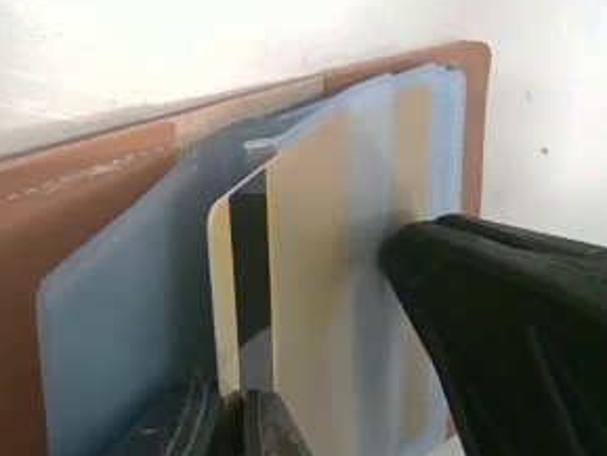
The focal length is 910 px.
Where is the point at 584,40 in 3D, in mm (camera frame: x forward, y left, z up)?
(266, -79, 52)

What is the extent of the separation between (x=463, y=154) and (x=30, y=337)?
0.124m

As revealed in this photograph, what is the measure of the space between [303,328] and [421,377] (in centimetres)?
5.6

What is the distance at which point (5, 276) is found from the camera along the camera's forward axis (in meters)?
0.128

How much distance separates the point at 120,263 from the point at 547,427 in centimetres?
7.8

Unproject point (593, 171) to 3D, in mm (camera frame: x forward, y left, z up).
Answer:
(297, -92, 17)

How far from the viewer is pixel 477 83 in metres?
0.222

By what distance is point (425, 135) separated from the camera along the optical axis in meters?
0.200

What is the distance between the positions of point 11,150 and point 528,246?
0.104 metres

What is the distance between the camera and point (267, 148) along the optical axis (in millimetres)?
158

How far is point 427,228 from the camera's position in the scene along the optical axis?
18.4cm

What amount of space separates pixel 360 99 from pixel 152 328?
0.063 metres

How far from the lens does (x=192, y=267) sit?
0.153 metres

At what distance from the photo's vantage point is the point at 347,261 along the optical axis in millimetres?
181

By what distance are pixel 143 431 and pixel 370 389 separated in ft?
0.277

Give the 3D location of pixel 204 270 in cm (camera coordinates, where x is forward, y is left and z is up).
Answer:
(15.5, 1.7, -0.7)

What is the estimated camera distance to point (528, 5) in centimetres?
23.4

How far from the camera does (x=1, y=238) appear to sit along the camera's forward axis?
0.415ft
